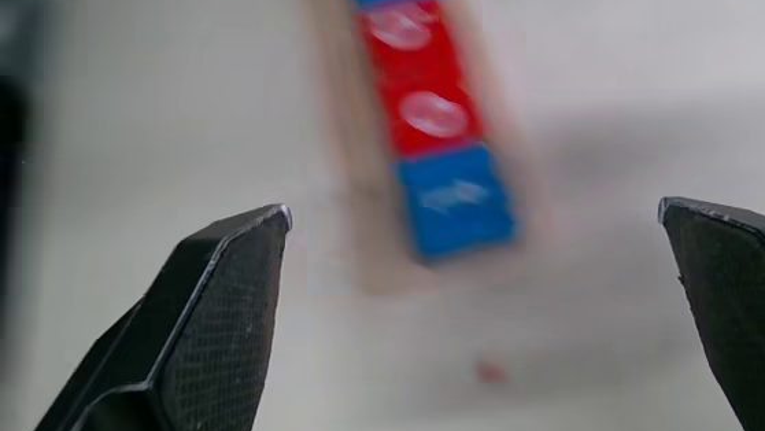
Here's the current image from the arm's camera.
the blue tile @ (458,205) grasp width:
2.9cm
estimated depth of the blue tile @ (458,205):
15.5cm
